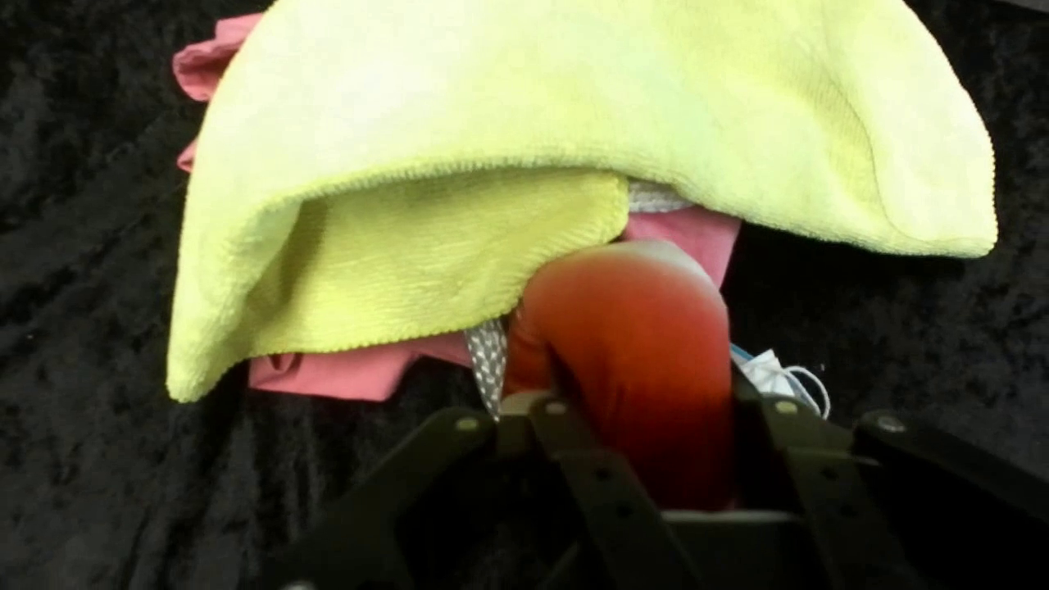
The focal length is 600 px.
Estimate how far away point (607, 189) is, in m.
0.17
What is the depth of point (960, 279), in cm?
25.2
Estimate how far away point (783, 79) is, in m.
0.20
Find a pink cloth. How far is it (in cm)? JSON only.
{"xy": [358, 374], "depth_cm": 20.4}
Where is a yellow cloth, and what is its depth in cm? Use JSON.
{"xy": [420, 124], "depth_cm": 15.6}
